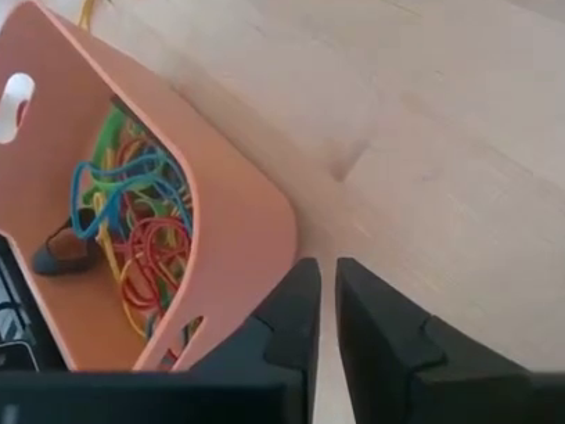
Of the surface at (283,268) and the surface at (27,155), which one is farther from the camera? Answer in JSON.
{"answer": "surface at (27,155)"}
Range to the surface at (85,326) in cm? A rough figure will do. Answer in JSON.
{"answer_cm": 24}
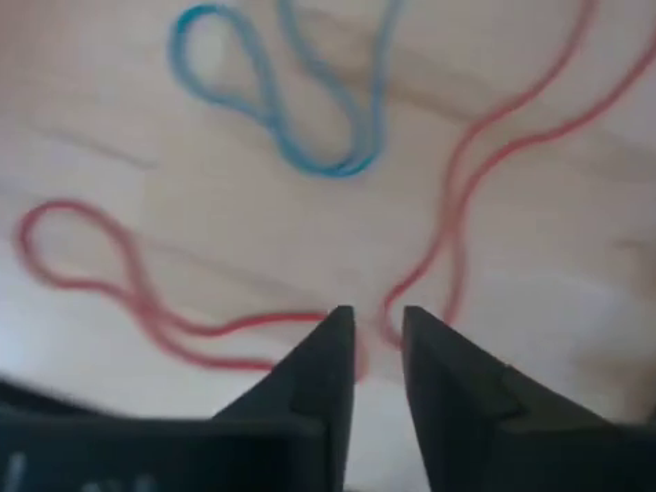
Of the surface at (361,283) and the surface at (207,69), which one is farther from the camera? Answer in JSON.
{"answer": "surface at (361,283)"}
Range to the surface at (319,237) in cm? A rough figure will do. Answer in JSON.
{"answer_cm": 17}
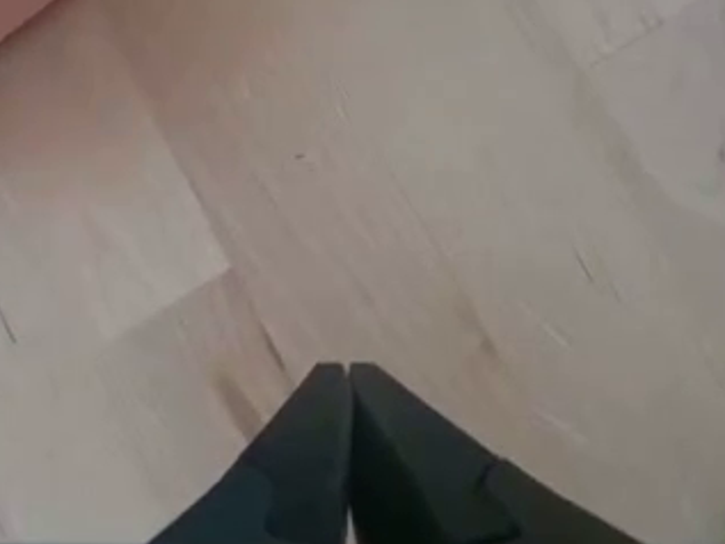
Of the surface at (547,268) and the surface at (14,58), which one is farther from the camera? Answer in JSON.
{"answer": "surface at (14,58)"}
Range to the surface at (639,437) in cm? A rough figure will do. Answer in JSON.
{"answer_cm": 17}
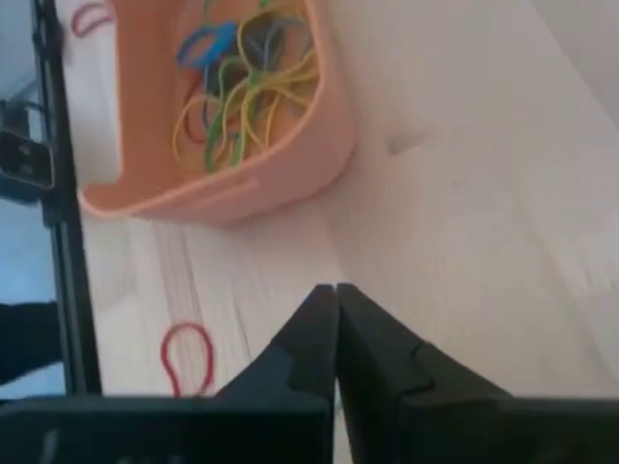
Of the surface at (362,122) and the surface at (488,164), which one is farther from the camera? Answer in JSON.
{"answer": "surface at (362,122)"}
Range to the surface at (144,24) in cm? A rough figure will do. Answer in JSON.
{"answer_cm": 31}
